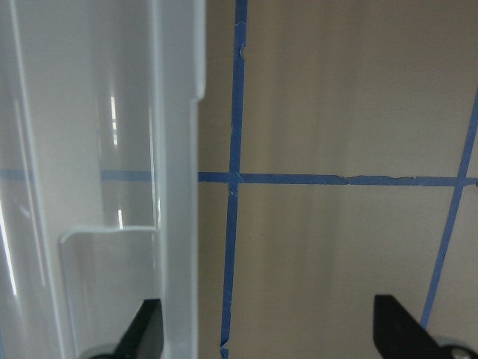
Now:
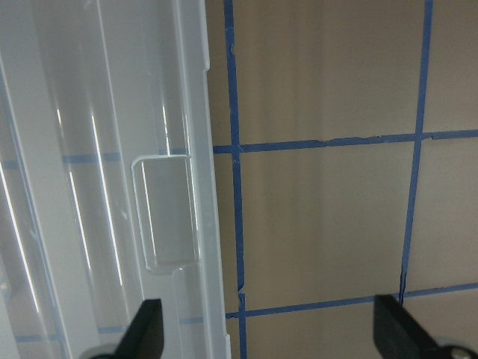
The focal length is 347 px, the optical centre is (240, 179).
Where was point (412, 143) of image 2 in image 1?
[452, 188]
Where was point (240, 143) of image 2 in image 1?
[241, 171]
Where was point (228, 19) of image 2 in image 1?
[241, 11]
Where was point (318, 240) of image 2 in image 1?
[324, 294]
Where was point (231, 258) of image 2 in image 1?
[215, 308]
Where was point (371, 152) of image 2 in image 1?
[401, 196]
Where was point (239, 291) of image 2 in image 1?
[222, 346]
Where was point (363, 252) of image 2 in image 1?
hidden
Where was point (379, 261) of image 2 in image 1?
hidden
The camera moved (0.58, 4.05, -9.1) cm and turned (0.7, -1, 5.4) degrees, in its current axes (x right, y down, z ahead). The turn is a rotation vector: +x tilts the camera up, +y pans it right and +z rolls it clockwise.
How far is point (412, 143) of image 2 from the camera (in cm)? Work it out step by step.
In image 1: (452, 188)
Lens distortion: small
Corrected for the turn = (452, 188) rotated by (-0.7, 1, -5.4) degrees = (461, 172)
Disparity in x = 461 − 412 = 49 px
Pixels from centre = 461 − 240 = 221 px
Depth = (focal length × move right − pixels from centre × move ahead) / disparity = (347 × 0.58 − 221 × (-9.1)) / 49 = (201.26 − (-2011.1)) / 49 = 2212.36 / 49 = 45.2 cm
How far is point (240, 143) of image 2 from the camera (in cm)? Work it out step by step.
In image 1: (241, 171)
Lens distortion: small
Corrected for the turn = (241, 171) rotated by (-0.7, 1, -5.4) degrees = (246, 175)
Disparity in y = 175 − 143 = 32 px
Pixels from centre = 175 − 179 = -4 px
Depth = (focal length × move down − pixels from centre × move ahead) / disparity = (347 × 4.05 − (-4) × (-9.1)) / 32 = (1405.35 − 36.4) / 32 = 1368.95 / 32 = 42.8 cm
